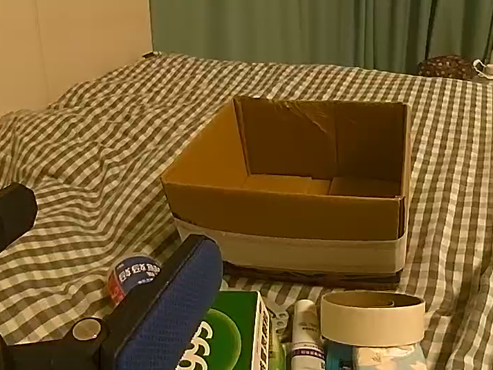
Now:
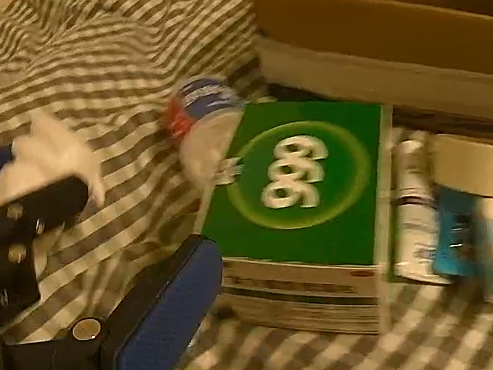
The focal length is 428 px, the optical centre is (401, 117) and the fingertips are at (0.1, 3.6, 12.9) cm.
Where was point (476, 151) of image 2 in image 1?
[347, 313]
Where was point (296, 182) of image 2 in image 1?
[194, 355]
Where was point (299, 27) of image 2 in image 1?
[205, 213]
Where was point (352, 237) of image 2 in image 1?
out of view
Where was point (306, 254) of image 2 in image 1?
out of view
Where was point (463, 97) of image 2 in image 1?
[347, 260]
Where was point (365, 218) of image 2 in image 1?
out of view
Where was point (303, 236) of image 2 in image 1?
out of view
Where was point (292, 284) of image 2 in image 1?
out of view
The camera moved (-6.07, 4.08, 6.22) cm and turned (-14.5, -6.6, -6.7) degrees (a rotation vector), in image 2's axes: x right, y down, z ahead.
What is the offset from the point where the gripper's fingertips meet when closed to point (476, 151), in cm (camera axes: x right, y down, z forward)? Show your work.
In image 1: (347, 313)
Lens distortion: too large to triangulate
Estimated depth ≈ 25.1 cm
Right of the camera = (x − centre x) × depth ÷ focal length = (476 − 401) × 25.1 ÷ 428 = 4.4 cm
Down from the camera = (y − centre y) × depth ÷ focal length = (151 − 117) × 25.1 ÷ 428 = 2.0 cm
Offset = (right, down, depth) − fingertips = (4.4, 2.0, 25.1) − (0.1, 3.6, 12.9) = (4.3, -1.6, 12.2) cm
Between the fingers? no
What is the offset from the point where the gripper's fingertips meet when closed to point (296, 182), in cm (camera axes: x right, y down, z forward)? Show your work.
In image 1: (194, 355)
Lens distortion: too large to triangulate
Estimated depth ≈ 16.7 cm
Right of the camera = (x − centre x) × depth ÷ focal length = (296 − 401) × 16.7 ÷ 428 = -4.1 cm
Down from the camera = (y − centre y) × depth ÷ focal length = (182 − 117) × 16.7 ÷ 428 = 2.5 cm
Offset = (right, down, depth) − fingertips = (-4.1, 2.5, 16.7) − (0.1, 3.6, 12.9) = (-4.2, -1.1, 3.8) cm
Between the fingers? no
